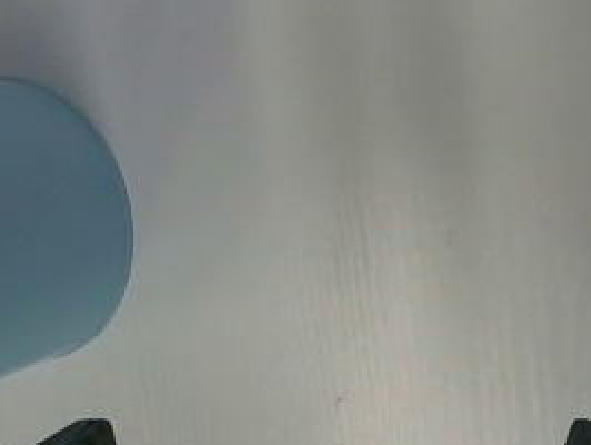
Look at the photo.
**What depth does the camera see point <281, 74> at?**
28.0 centimeters

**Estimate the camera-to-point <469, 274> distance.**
26.3 centimeters

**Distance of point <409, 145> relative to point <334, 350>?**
7.1 centimeters

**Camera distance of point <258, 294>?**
29.3 centimeters

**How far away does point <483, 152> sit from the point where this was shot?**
25.7 centimeters

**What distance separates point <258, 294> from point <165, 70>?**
8.0 centimeters

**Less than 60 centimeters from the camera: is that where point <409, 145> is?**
yes

